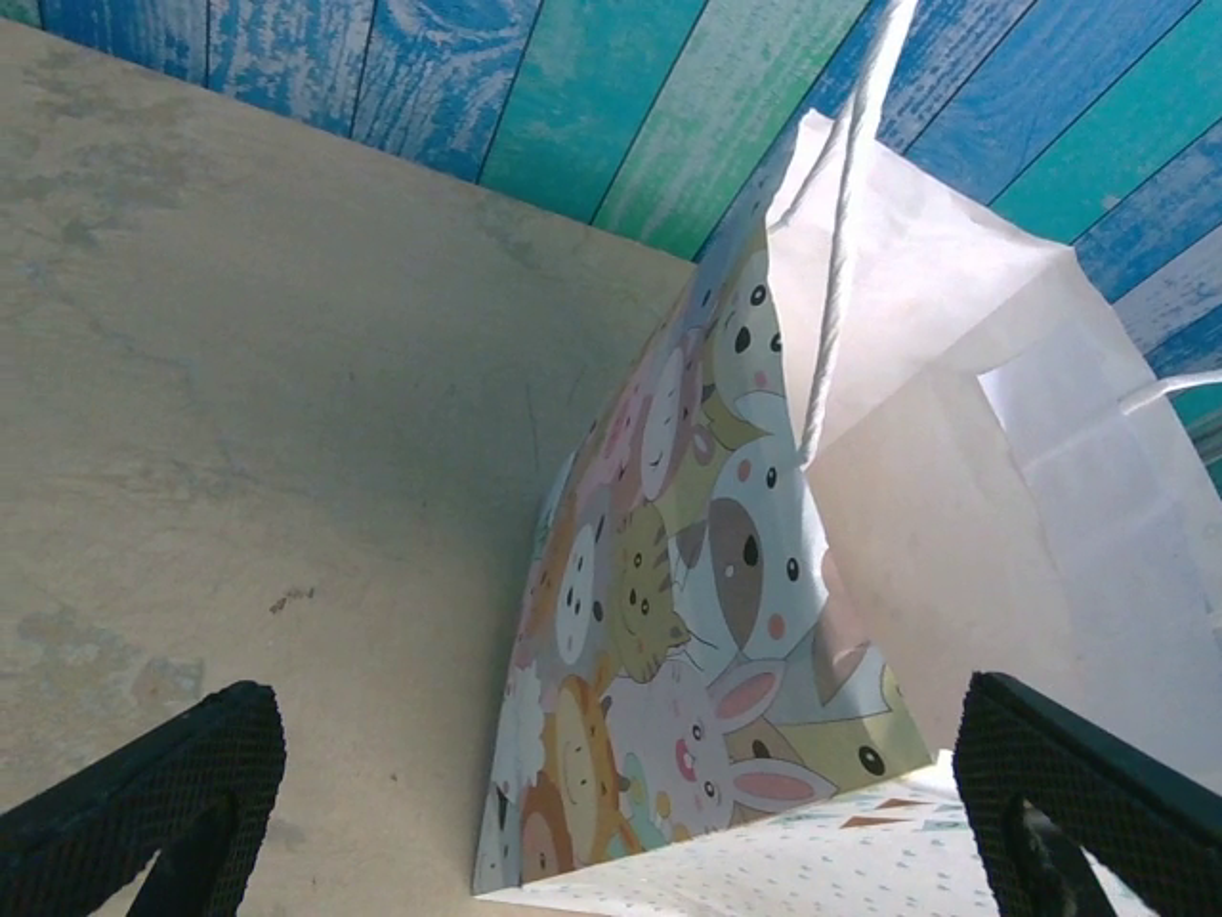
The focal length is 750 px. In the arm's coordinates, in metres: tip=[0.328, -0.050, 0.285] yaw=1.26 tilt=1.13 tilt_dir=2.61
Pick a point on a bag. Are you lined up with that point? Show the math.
Bag: pixel (718, 631)
Where the gripper would land if lowered vertically: (335, 895)
Error right in the picture ≈ 0.047 m
Error up in the picture ≈ 0.037 m
Picture right, in the arm's axes = (cos(yaw), sin(yaw)) = (cos(1.26), sin(1.26)) = (0.306, 0.952)
Picture up, in the arm's axes = (-sin(yaw), cos(yaw)) = (-0.952, 0.306)
Move = error right * picture right + error up * picture up = 0.047 * (0.306, 0.952) + 0.037 * (-0.952, 0.306) = (-0.021, 0.056) m
Goal = tip + move = (0.328, -0.050) + (-0.021, 0.056) = (0.307, 0.006) m
Distance to move = sqrt((-0.021)^2 + 0.056^2) = 0.060 m
Lined up (within 0.02 m)? 0.060 >= 0.02, so no
